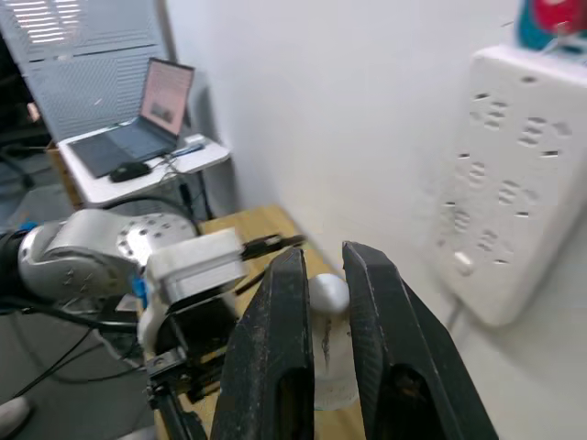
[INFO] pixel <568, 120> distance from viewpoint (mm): 161
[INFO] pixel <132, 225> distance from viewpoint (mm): 288
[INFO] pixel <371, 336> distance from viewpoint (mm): 68
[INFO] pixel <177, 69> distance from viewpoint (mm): 897
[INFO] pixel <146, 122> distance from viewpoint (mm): 1017
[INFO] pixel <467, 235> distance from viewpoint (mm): 239
